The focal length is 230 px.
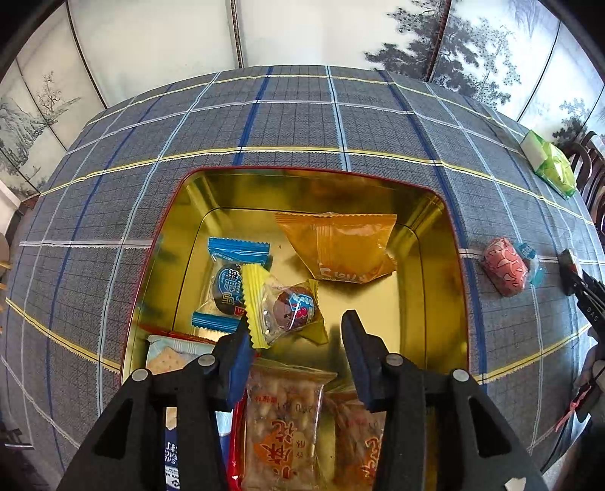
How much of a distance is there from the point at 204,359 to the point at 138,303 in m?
0.058

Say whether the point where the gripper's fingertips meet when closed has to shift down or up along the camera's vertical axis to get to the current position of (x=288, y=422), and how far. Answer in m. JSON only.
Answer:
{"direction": "down", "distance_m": 0.054}

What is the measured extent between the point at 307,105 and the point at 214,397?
1.018 feet

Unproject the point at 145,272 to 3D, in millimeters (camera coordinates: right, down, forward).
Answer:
(-85, 8, 106)

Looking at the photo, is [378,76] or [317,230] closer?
[317,230]

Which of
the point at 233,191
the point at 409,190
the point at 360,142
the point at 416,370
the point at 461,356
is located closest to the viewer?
the point at 416,370

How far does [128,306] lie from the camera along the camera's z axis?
0.147 meters

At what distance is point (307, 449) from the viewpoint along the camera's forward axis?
0.094 m

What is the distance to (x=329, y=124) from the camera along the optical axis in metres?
0.235

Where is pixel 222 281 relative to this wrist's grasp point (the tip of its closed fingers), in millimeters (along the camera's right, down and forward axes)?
(-46, -20, 1)

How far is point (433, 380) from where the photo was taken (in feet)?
0.218

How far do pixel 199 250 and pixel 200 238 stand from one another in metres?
0.010

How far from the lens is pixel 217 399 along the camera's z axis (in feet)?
0.210

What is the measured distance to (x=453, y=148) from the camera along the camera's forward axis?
231 millimetres

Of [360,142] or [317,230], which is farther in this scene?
[360,142]

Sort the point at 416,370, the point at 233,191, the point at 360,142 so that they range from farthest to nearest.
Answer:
the point at 360,142 → the point at 233,191 → the point at 416,370

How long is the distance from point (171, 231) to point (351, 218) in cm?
10.9

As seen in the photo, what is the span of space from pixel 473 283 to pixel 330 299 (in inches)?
4.97

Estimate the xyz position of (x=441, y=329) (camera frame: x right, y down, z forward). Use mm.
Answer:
(87, 45, 120)

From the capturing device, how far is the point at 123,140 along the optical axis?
0.245 metres

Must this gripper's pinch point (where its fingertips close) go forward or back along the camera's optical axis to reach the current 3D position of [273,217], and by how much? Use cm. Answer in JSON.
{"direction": "forward", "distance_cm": 4.6}

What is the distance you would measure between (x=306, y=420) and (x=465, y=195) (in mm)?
247

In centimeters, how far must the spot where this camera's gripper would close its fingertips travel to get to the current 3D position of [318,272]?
2.9

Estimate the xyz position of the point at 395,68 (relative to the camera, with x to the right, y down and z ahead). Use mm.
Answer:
(242, -484, 414)

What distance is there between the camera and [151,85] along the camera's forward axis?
1.417 ft

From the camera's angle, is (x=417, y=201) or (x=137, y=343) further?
(x=417, y=201)

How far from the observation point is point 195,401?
5.7 cm
